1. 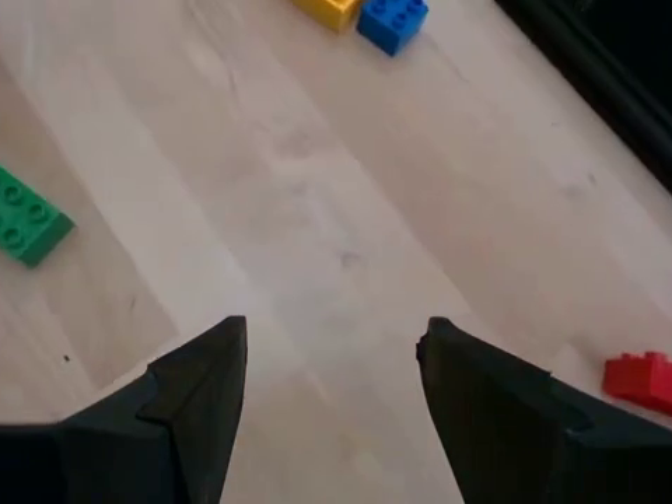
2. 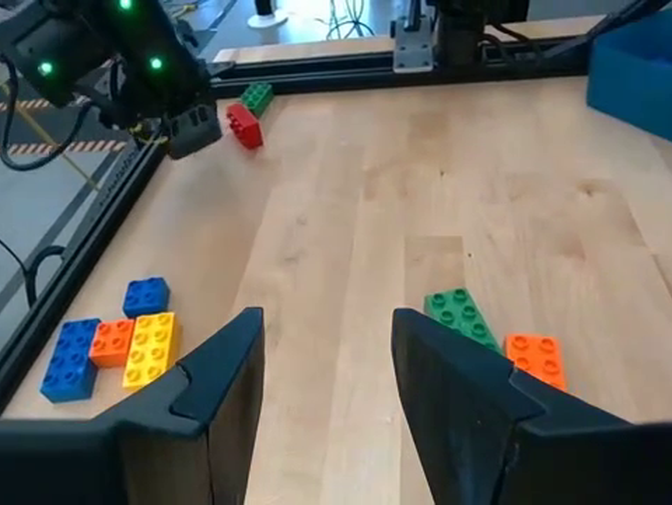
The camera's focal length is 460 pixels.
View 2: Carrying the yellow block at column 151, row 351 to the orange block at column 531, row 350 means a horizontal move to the right in the frame.
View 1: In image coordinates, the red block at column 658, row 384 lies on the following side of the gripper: right.
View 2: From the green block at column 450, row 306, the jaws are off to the left as seen in the photo.
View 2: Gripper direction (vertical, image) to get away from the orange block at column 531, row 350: up.
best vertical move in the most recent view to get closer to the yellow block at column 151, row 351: down
